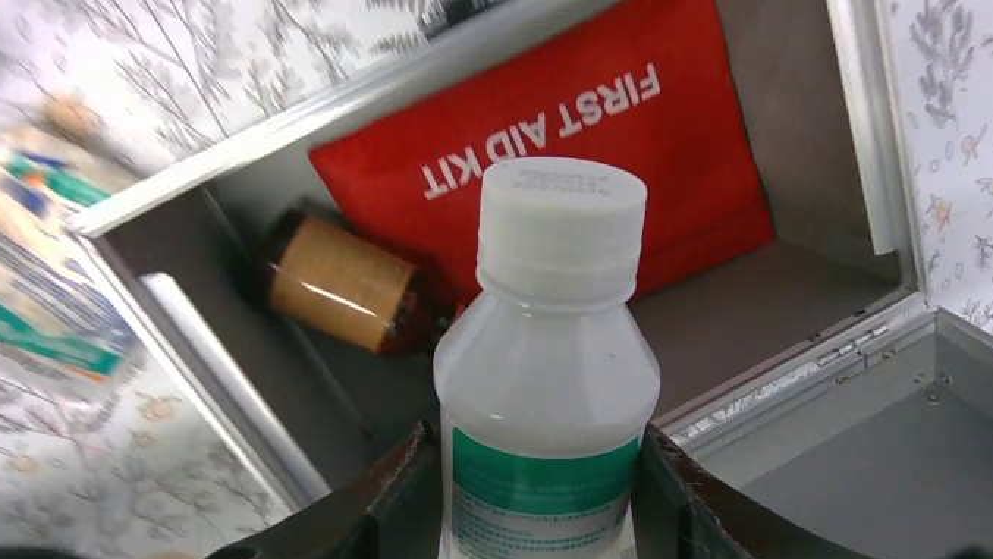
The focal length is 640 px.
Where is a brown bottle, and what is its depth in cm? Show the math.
Position in the image: (338, 282)
Endpoints: (323, 332), (377, 246)
Apparent span = sqrt((377 - 323)**2 + (332 - 246)**2) = 102 px
Actual span ~ 4.3 cm
Depth = focal length * actual span / apparent span = 640 * 4.3 / 102 = 27.0 cm
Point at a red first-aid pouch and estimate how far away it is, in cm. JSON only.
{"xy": [572, 118], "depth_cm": 27.7}
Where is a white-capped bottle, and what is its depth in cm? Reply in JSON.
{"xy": [546, 382], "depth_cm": 11.1}
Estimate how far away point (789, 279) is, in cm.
29.5
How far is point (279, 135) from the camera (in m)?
0.17
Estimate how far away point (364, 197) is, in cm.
27.7
